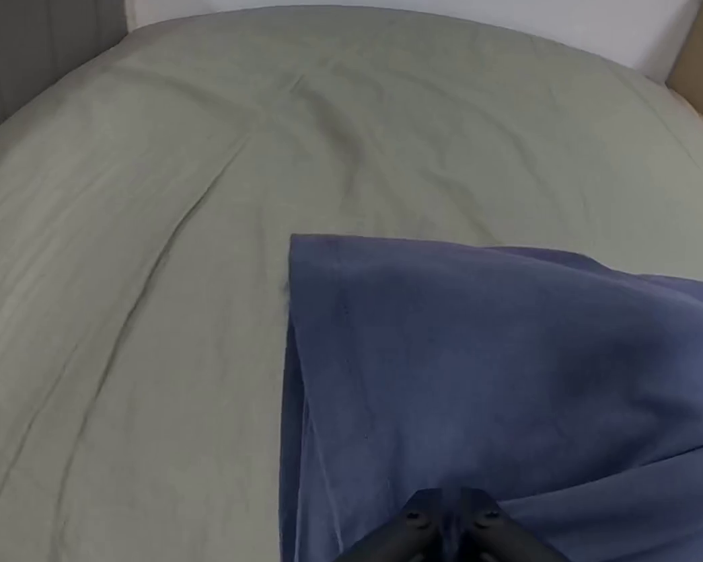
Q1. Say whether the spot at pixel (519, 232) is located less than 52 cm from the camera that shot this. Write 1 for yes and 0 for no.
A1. 1

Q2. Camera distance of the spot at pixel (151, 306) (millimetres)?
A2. About 174 mm.

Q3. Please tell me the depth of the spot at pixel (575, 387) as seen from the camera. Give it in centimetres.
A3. About 13.1 cm.

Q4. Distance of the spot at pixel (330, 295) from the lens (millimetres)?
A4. About 171 mm.

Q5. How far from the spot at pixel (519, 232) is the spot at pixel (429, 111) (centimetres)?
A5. About 16.8 cm.

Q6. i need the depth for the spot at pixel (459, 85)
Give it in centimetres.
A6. About 38.2 cm.

